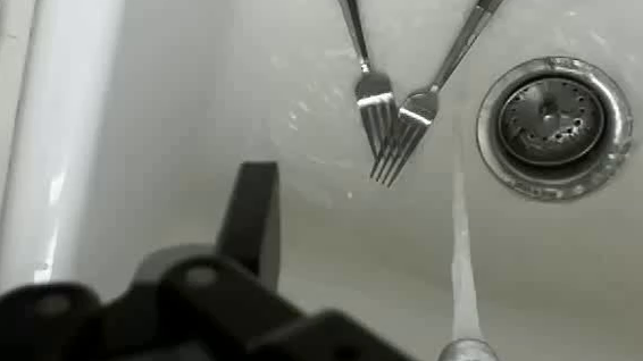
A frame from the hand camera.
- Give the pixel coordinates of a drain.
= (553, 118)
